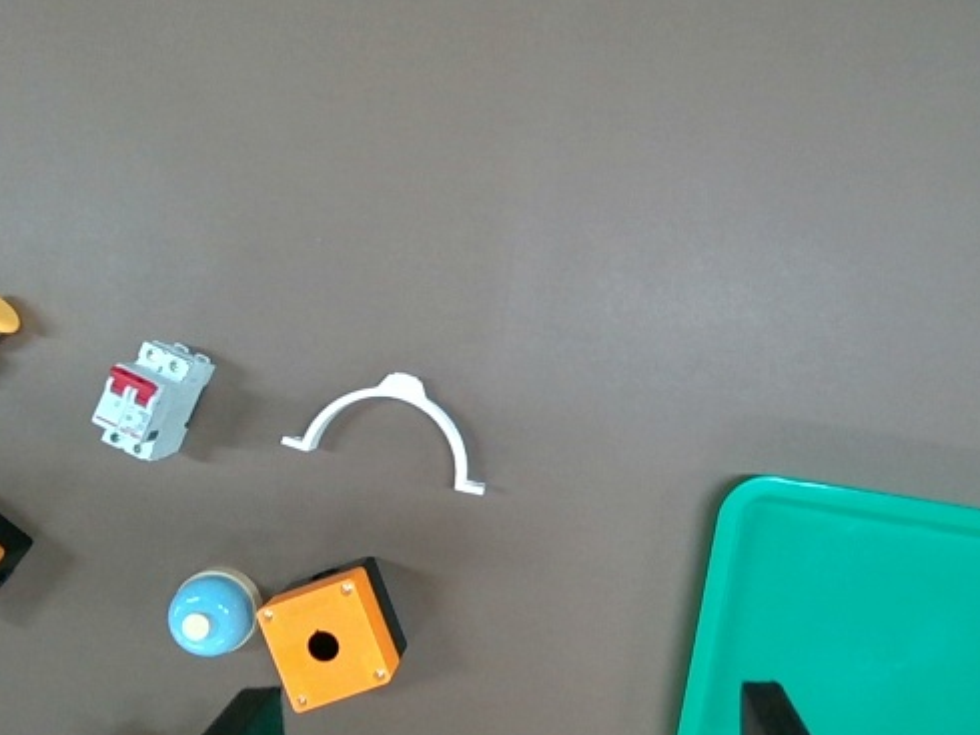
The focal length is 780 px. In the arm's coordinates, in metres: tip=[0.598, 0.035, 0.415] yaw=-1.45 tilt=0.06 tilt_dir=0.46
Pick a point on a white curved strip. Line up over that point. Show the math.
White curved strip: at (401, 387)
Where the gripper would land: (554, 459)
Offset right in the image ≈ -0.111 m
Offset up in the image ≈ 0.056 m
Image right, in the arm's axes = (cos(yaw), sin(yaw)) = (cos(-1.45), sin(-1.45)) = (0.121, -0.993)
Image up, in the arm's axes = (-sin(yaw), cos(yaw)) = (0.993, 0.121)
Move = offset right × image right + offset up × image up = -0.111 × (0.121, -0.993) + 0.056 × (0.993, 0.121) = (0.042, 0.117) m
Target = tip + move = (0.598, 0.035) + (0.042, 0.117) = (0.640, 0.152) m
Length of the move = √(0.042² + 0.117²) = 0.124 m
Lined up before the move (within 0.02 m)? 0.124 ≥ 0.02, so no
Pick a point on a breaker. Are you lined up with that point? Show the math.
Breaker: at (151, 393)
Where the gripper would land: (554, 459)
Offset right in the image ≈ -0.267 m
Offset up in the image ≈ 0.055 m
Image right, in the arm's axes = (cos(yaw), sin(yaw)) = (cos(-1.45), sin(-1.45)) = (0.121, -0.993)
Image up, in the arm's axes = (-sin(yaw), cos(yaw)) = (0.993, 0.121)
Move = offset right × image right + offset up × image up = -0.267 × (0.121, -0.993) + 0.055 × (0.993, 0.121) = (0.022, 0.272) m
Target = tip + move = (0.598, 0.035) + (0.022, 0.272) = (0.620, 0.307) m
Length of the move = √(0.022² + 0.272²) = 0.273 m
Lined up (within 0.02 m)? 0.273 ≥ 0.02, so no
